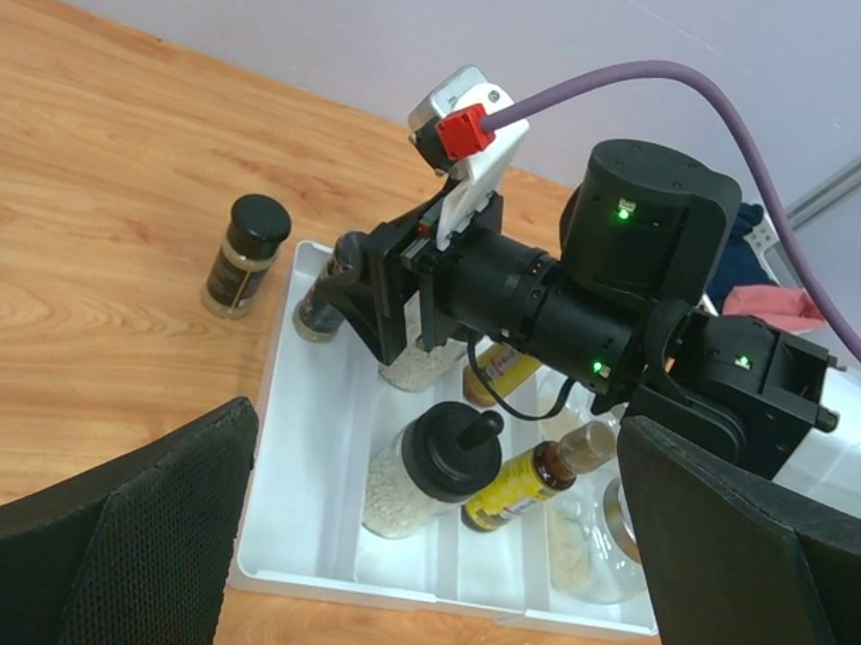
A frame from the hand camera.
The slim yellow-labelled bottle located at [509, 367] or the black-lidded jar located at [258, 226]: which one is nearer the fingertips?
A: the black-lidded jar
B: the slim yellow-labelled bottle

A

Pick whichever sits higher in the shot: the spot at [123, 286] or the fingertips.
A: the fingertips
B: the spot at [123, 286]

B

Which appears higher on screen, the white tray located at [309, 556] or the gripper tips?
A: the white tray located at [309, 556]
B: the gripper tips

B

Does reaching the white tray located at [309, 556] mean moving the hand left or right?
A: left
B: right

A

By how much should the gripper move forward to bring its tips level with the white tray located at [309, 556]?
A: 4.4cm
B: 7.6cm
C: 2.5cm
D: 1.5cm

B

